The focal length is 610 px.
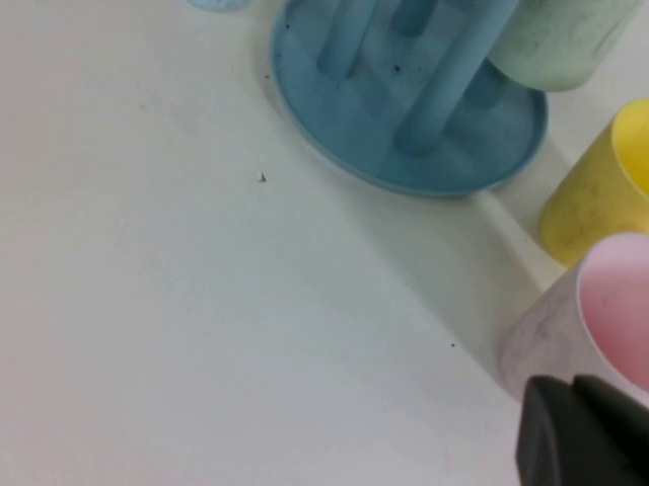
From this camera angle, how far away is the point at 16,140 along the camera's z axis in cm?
30.8

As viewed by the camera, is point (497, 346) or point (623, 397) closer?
point (623, 397)

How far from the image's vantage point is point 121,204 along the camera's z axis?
0.306 meters

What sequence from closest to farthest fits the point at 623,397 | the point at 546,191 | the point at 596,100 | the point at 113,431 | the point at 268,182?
1. the point at 623,397
2. the point at 113,431
3. the point at 268,182
4. the point at 546,191
5. the point at 596,100

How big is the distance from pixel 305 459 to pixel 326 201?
0.444 ft

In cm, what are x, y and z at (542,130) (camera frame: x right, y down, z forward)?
(14.0, -7.5, 38.2)

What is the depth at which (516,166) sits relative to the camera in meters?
0.369

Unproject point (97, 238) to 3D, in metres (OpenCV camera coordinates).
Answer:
(-0.105, -0.006, 0.295)

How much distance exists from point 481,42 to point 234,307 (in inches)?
6.81

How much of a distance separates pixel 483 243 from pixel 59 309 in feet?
0.734

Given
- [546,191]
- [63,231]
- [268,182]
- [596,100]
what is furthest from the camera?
[596,100]

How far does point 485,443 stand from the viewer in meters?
0.295

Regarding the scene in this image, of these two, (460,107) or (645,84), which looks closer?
(460,107)

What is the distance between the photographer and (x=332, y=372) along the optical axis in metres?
0.293

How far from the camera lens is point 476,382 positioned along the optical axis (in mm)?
308

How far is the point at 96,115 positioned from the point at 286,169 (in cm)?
10.4

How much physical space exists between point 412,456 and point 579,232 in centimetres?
14.5

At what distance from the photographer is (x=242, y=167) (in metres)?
0.331

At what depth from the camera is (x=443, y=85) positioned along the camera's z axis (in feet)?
1.038

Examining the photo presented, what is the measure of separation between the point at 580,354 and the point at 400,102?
193 millimetres

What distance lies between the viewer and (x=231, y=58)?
0.362 m

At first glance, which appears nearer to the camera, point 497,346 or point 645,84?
point 497,346

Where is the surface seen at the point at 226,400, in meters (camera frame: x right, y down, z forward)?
(-0.040, 0.068, 0.275)
